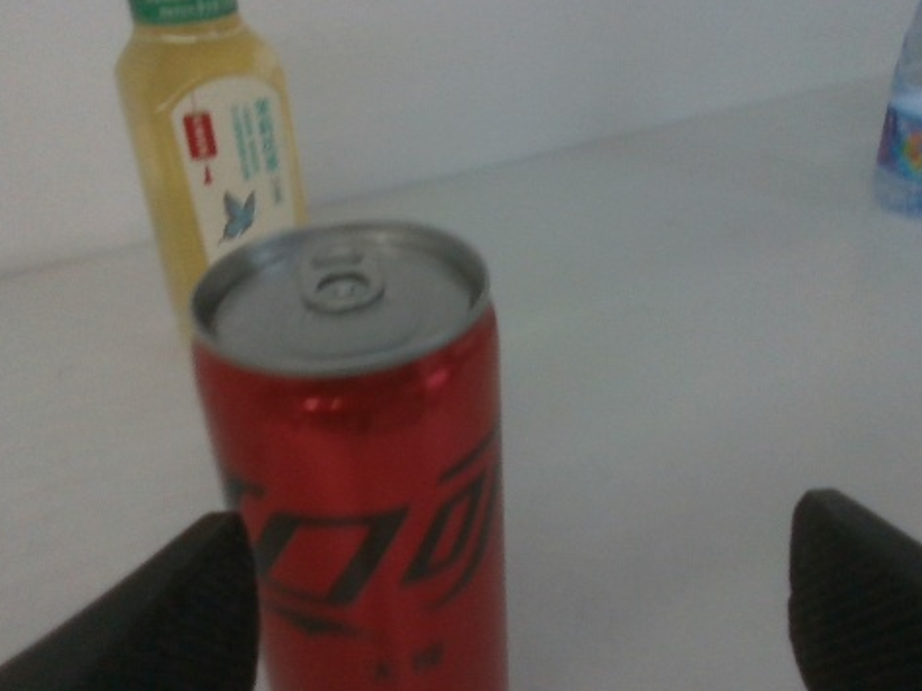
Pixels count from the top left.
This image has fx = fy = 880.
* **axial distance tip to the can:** 3cm
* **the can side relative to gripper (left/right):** left
